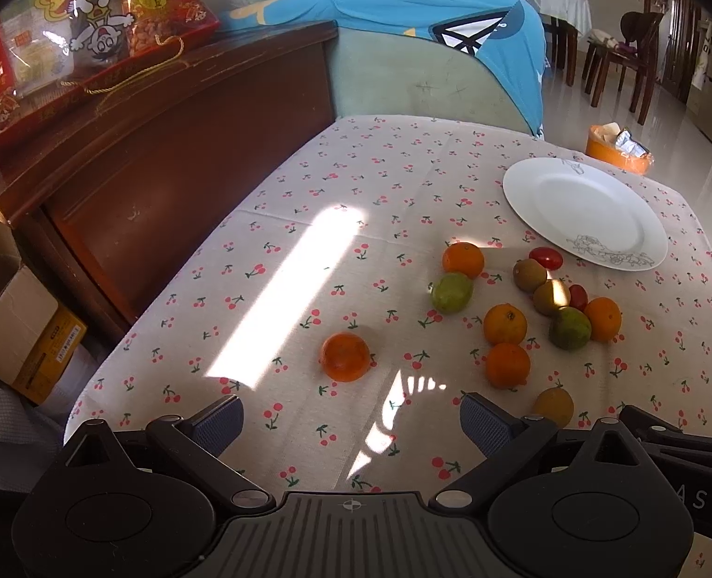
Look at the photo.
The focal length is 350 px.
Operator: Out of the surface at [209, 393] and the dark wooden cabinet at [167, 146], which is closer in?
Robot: The surface at [209, 393].
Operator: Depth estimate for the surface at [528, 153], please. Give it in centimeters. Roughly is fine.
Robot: About 42 cm.
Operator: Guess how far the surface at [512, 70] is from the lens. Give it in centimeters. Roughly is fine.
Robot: About 38 cm.
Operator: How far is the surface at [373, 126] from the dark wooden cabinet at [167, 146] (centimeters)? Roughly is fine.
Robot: About 32 cm.
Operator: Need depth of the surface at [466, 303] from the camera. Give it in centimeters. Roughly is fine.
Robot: About 25 cm.
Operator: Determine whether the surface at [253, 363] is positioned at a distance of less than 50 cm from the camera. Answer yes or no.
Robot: Yes.
